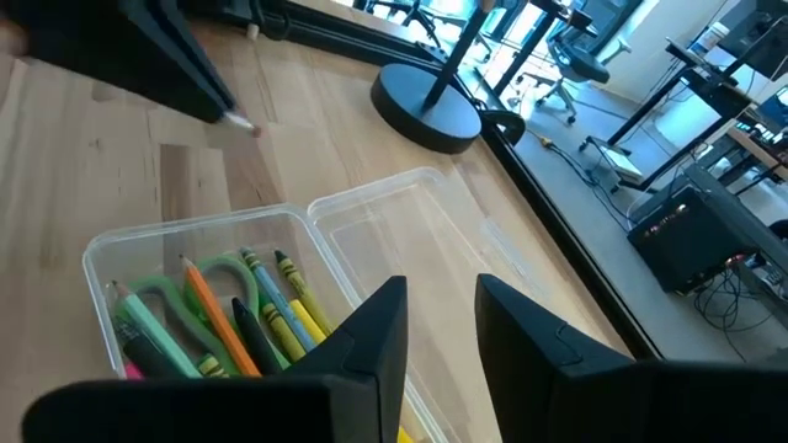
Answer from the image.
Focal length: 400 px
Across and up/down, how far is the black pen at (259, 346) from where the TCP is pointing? 8.7 cm left, 8.1 cm down
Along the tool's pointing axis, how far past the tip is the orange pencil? 10.0 cm
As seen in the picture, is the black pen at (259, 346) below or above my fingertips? below
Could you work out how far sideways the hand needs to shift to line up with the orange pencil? 12.6 cm left
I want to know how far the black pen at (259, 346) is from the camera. 21.2 cm
